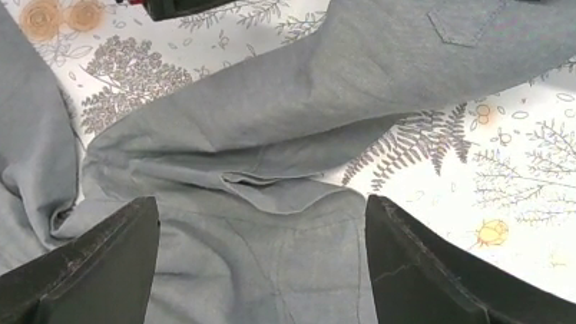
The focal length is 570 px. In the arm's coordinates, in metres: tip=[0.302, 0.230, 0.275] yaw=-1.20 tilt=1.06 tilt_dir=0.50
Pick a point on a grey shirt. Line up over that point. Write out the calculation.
Grey shirt: at (265, 263)
Where the gripper would land: (342, 226)
Error right in the picture ≈ -0.056 m
Error up in the picture ≈ -0.025 m
Picture right, in the arm's axes = (cos(yaw), sin(yaw)) = (cos(-1.20), sin(-1.20)) = (0.362, -0.932)
Picture up, in the arm's axes = (-sin(yaw), cos(yaw)) = (0.932, 0.362)
Move = error right × picture right + error up × picture up = -0.056 × (0.362, -0.932) + (-0.025) × (0.932, 0.362) = (-0.044, 0.043) m
Goal = tip + move = (0.302, 0.230) + (-0.044, 0.043) = (0.258, 0.273) m
Length of the move = √((-0.044)² + 0.043²) = 0.062 m
Lined up already (within 0.02 m)? 0.062 ≥ 0.02, so no
